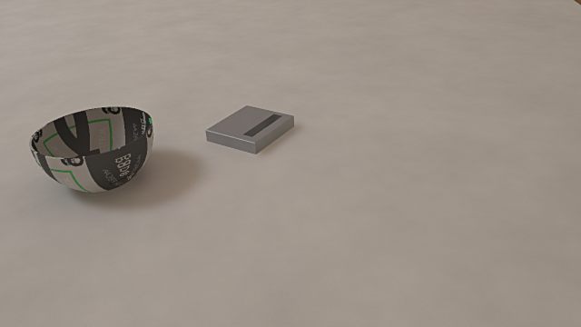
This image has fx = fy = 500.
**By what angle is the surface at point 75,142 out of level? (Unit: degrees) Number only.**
63

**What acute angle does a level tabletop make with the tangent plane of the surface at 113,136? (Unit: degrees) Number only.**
60

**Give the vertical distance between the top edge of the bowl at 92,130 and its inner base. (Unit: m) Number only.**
0.036

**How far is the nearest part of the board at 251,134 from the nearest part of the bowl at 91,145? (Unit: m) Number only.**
0.051

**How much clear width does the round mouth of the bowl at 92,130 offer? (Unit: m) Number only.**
0.086

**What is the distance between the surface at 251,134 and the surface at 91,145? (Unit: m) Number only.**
0.134

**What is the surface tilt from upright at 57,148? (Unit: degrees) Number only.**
24

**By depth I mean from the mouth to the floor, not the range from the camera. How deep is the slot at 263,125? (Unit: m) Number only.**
0.007

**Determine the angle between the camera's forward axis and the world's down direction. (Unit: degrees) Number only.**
60

